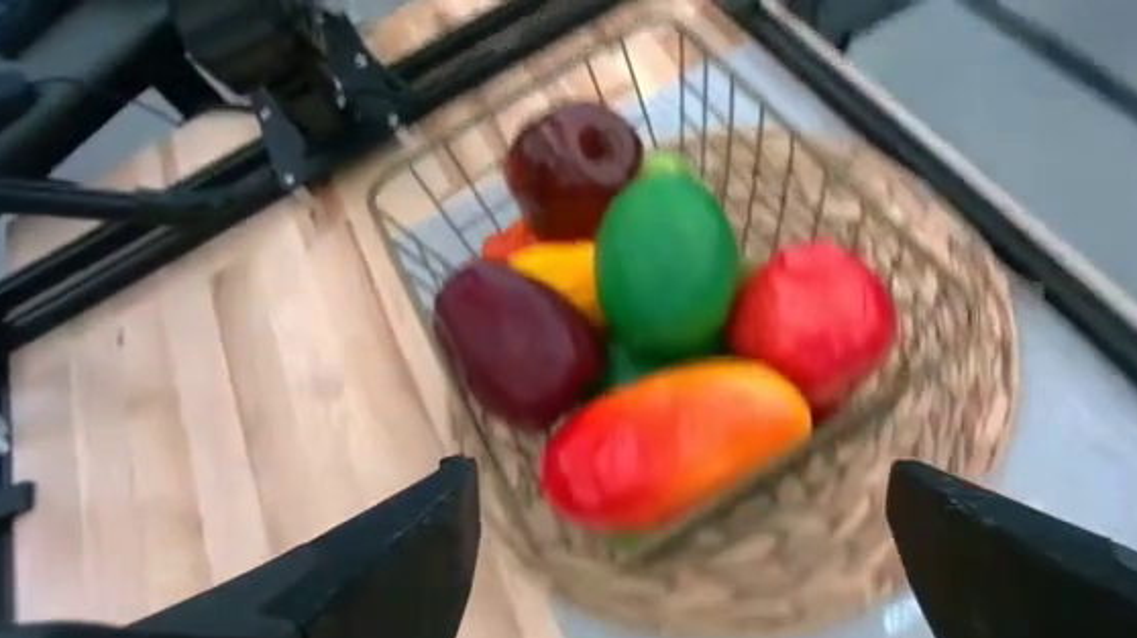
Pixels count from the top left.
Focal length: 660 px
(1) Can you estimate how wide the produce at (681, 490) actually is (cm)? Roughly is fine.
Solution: 6 centimeters
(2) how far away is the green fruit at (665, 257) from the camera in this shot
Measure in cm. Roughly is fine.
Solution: 29 centimeters
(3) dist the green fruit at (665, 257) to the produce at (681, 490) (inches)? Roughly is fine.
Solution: 4 inches
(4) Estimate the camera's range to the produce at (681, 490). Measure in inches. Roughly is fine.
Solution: 11 inches
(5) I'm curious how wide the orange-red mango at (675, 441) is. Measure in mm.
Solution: 59 millimeters
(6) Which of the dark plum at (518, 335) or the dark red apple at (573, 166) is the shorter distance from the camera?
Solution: the dark plum
